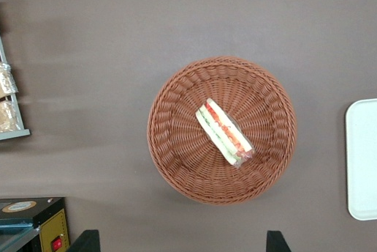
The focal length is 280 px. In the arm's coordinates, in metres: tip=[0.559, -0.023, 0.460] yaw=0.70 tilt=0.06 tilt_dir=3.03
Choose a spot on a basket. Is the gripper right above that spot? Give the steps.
Basket: at (169, 156)
Going straight down, the gripper lands at: (207, 142)
Gap right in the image ~ -0.081 m
Gap up in the image ~ -0.029 m
Image right, in the arm's axes = (cos(yaw), sin(yaw)) = (cos(0.70), sin(0.70)) = (0.765, 0.644)
Image up, in the arm's axes = (-sin(yaw), cos(yaw)) = (-0.644, 0.765)
Move = gap right * image right + gap up * image up = -0.081 * (0.765, 0.644) + (-0.029) * (-0.644, 0.765) = (-0.043, -0.074) m
Target = tip + move = (0.559, -0.023) + (-0.043, -0.074) = (0.516, -0.097) m
Distance to move = sqrt((-0.043)**2 + (-0.074)**2) = 0.086 m
Lined up (within 0.02 m)? 0.086 >= 0.02, so no
